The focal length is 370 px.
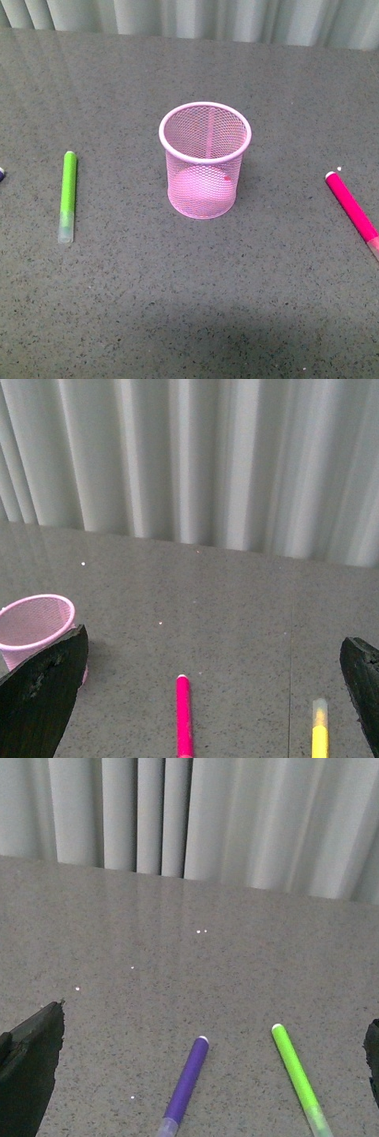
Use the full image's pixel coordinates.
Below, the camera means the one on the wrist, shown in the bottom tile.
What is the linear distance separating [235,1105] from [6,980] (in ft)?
0.989

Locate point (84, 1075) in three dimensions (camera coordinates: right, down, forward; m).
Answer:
(-0.098, 0.119, 0.341)

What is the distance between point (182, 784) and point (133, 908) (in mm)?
232

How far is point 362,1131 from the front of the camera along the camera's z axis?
31.3cm

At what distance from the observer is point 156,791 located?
0.636m

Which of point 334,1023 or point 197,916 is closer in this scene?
point 334,1023

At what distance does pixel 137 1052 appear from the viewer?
368 millimetres

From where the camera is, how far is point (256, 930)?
578 millimetres

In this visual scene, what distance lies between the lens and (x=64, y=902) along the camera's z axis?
61.5 centimetres

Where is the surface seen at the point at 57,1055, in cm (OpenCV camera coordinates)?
(-3.4, 2.8, 9.6)

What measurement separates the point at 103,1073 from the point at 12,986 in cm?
17.2

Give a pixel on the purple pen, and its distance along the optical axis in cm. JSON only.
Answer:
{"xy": [182, 1094], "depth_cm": 32.3}

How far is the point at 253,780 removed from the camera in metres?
0.631

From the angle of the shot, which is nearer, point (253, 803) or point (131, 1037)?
point (131, 1037)

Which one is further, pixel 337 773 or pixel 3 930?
pixel 337 773

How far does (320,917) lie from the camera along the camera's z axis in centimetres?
62.7

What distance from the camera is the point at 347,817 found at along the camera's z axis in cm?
63.4

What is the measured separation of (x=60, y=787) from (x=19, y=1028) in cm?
67.2
